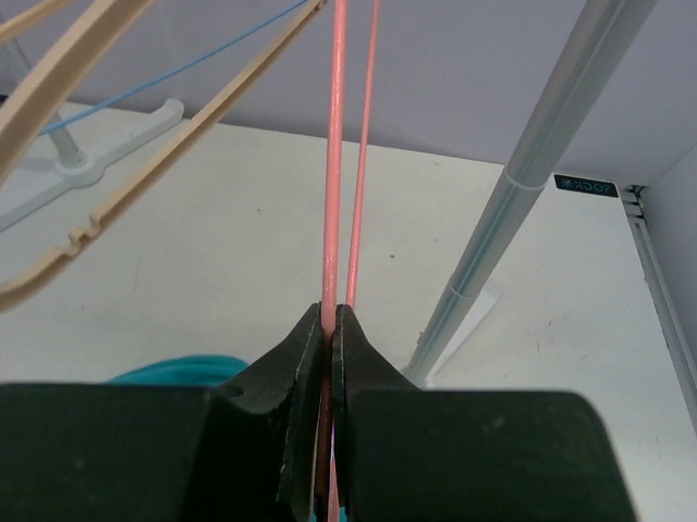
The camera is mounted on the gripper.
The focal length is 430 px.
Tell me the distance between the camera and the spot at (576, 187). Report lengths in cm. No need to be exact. 72
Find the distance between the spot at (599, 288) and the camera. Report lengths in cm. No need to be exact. 62
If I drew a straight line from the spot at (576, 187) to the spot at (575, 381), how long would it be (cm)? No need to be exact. 35
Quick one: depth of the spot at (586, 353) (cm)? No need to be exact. 56
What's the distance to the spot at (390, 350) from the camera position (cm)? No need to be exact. 54
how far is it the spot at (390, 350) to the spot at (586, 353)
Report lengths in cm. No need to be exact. 27
